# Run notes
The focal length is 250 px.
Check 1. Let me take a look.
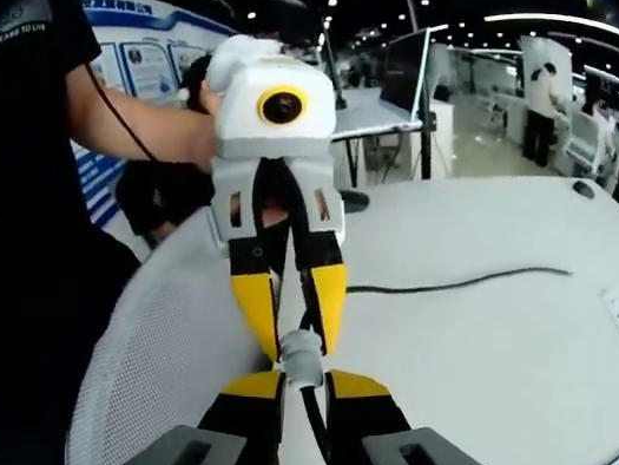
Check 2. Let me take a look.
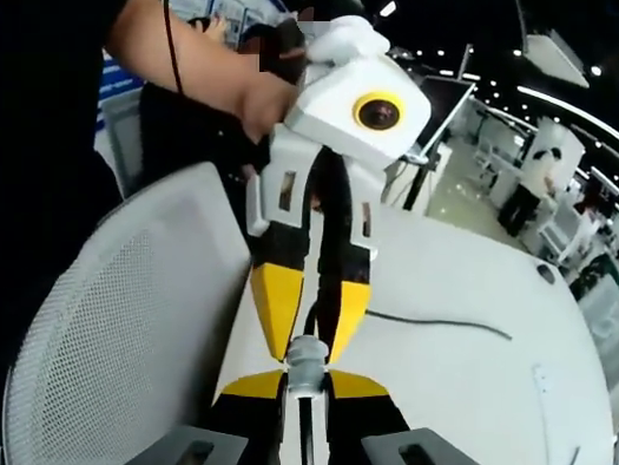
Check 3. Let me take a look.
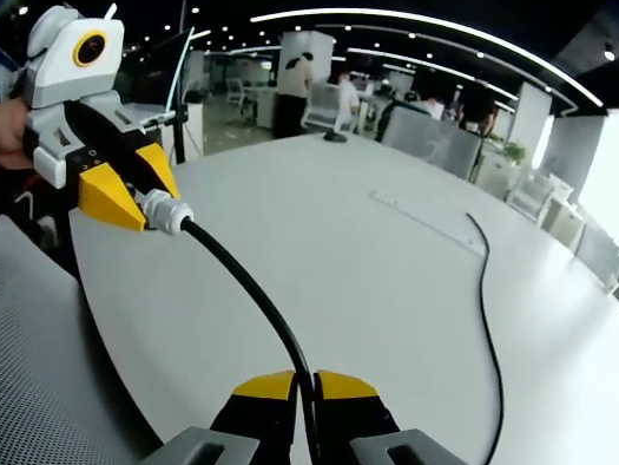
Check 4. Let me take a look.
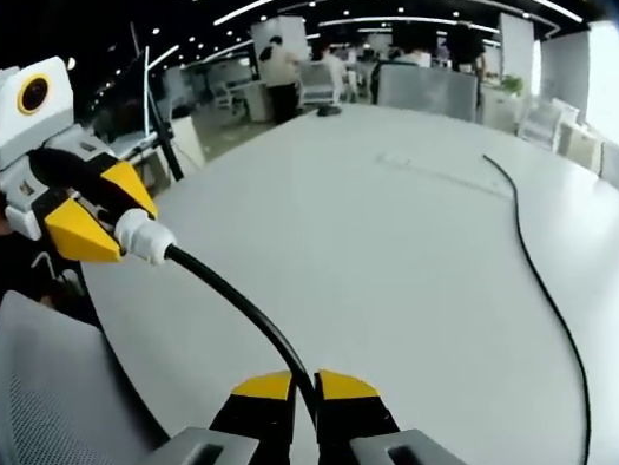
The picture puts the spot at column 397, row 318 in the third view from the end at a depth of 35.2 centimetres.
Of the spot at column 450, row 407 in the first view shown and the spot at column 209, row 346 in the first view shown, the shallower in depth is the spot at column 450, row 407 in the first view shown.
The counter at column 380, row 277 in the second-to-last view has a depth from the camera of 35.0 centimetres.
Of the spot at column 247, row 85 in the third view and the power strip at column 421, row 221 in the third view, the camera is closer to the power strip at column 421, row 221 in the third view.
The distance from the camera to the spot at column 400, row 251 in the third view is 41.0 centimetres.
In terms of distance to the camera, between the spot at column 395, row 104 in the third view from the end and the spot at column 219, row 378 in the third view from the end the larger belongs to the spot at column 219, row 378 in the third view from the end.
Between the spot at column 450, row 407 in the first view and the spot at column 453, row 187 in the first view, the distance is 50.6 centimetres.
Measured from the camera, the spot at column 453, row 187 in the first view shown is 54.0 centimetres away.
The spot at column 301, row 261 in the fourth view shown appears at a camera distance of 31.1 centimetres.
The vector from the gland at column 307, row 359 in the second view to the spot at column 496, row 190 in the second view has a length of 444.7 centimetres.
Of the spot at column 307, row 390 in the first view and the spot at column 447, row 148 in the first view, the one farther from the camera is the spot at column 447, row 148 in the first view.
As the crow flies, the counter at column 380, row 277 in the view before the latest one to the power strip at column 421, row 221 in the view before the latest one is 24.4 centimetres.
